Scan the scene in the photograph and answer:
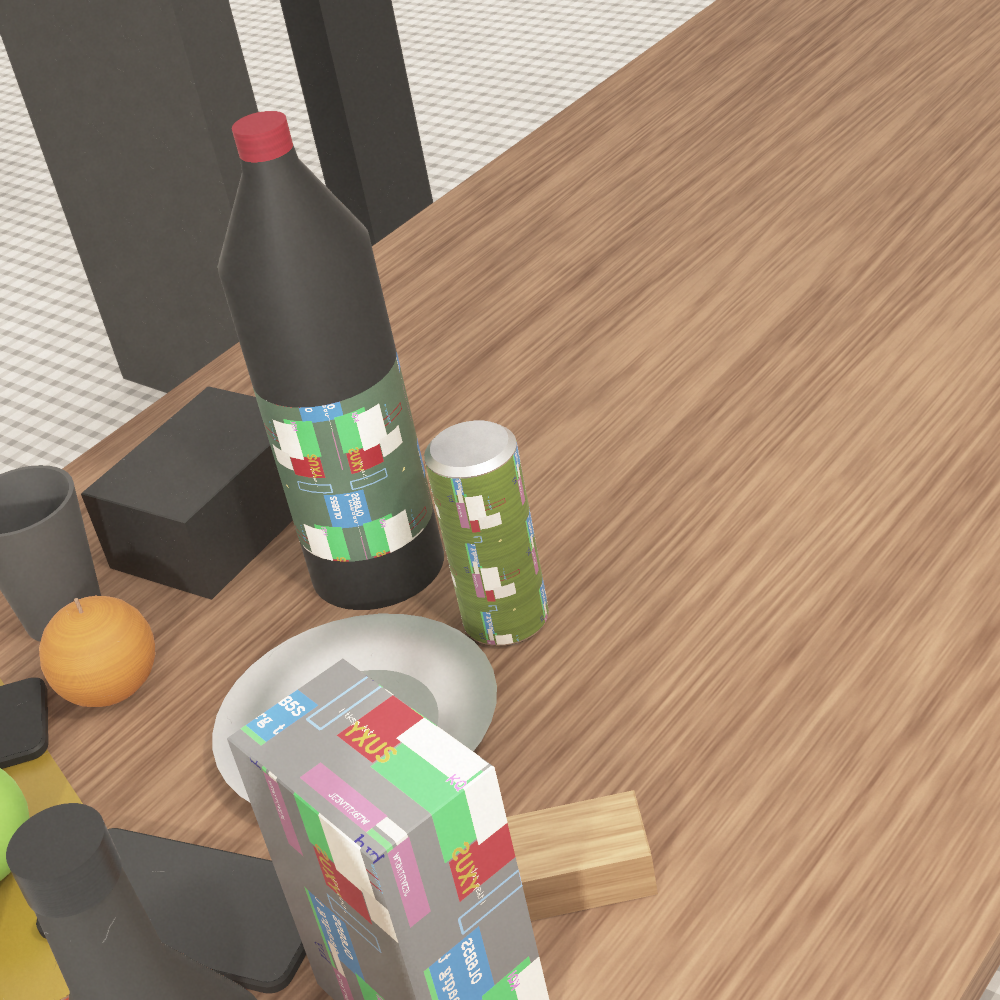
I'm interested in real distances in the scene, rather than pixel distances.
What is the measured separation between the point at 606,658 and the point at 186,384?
0.491 m

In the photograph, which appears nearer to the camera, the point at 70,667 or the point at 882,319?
the point at 70,667

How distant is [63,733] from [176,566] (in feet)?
0.445

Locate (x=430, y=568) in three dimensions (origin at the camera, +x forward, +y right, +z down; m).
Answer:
(1.036, -0.044, 0.043)

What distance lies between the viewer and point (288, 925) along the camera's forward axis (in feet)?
2.705

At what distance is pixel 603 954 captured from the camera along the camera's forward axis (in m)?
0.789

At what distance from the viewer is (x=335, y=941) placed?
2.413ft

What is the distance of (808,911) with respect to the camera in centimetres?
79.0

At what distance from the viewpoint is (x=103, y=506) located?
106.5 centimetres

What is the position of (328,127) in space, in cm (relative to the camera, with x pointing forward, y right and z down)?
(267.6, -28.1, -61.1)

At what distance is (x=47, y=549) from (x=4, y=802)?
19.1 cm

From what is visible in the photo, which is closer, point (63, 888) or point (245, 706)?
point (63, 888)

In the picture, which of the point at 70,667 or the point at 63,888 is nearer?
the point at 63,888

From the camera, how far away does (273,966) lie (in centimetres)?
80.5

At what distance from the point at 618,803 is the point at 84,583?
0.405 meters

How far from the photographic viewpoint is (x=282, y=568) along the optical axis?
1078 millimetres

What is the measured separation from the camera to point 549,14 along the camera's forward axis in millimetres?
3805

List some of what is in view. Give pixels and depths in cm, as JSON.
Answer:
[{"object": "cup", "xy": [43, 548], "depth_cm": 100.4}]
